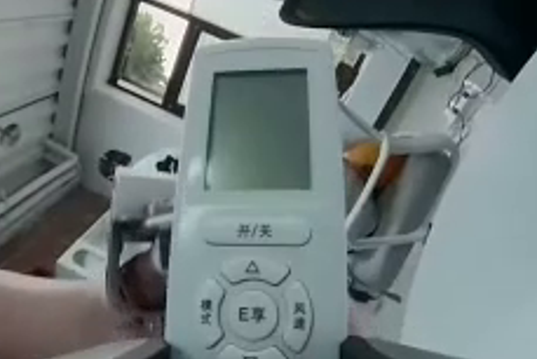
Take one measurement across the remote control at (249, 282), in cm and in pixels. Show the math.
Actual span ≈ 4.9 cm
Opposite edges: (165, 288), (345, 276)
Span in the image = sqrt((345 - 165)^2 + (288 - 276)^2) = 180 px
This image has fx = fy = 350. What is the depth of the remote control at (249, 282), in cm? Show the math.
Distance = focal length * actual span / span in the image = 350 * 4.9 / 180 = 9.5 cm
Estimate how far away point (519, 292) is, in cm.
21.1
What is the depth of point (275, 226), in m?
0.094
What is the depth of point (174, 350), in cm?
8.8
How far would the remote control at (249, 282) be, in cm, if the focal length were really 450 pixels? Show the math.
Distance = focal length * actual span / span in the image = 450 * 4.9 / 180 = 12.2 cm
